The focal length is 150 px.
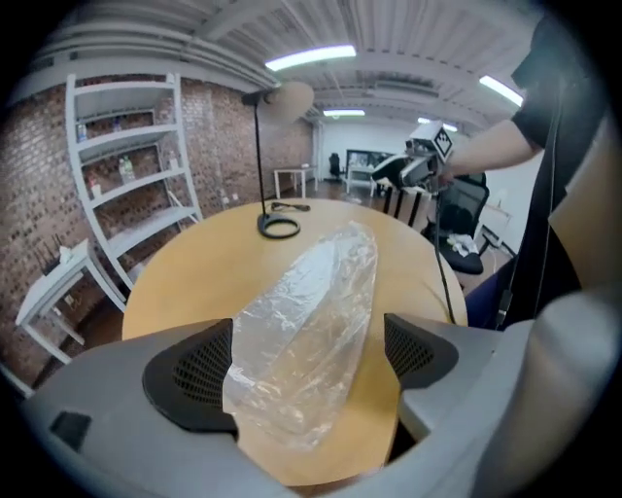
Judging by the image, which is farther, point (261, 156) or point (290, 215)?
point (261, 156)

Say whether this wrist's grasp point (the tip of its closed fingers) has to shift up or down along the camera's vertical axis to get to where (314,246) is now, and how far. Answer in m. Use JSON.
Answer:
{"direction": "up", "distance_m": 0.056}

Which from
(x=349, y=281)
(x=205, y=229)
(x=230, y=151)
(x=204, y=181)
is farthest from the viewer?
(x=230, y=151)

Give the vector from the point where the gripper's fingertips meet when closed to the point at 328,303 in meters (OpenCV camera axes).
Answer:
(0.031, 0.058, 0.165)

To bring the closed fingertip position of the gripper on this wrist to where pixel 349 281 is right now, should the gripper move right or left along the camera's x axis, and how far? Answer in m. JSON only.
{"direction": "right", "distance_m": 0.086}

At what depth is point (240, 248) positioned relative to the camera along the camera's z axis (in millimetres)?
426

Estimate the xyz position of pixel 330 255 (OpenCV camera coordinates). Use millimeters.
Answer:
(63, 22, 398)

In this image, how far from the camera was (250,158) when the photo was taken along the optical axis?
8.326 ft

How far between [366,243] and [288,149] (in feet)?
14.240

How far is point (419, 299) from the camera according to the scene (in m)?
0.268

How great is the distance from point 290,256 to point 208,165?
235.3 centimetres

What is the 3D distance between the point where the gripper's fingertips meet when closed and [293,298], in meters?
0.185

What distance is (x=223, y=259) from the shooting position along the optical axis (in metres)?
0.382

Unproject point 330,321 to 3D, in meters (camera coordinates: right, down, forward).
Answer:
(0.041, 0.132, 0.243)

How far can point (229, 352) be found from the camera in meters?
0.095

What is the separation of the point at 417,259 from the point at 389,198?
72.22 inches

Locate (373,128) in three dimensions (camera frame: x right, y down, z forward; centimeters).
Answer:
(234.7, -423.0, 412.7)

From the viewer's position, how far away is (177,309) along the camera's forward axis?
23.6 centimetres

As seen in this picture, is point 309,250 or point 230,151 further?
point 230,151

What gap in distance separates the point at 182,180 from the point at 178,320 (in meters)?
2.127

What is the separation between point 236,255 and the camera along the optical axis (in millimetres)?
397

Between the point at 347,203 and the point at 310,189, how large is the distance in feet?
12.845

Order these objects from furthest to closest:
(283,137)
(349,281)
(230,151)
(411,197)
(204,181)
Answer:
(411,197) → (283,137) → (230,151) → (204,181) → (349,281)

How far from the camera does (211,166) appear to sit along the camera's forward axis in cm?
182.9

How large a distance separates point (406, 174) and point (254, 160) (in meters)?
3.186

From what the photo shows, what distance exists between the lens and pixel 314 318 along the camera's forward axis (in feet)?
0.814

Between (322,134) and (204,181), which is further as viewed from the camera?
(322,134)
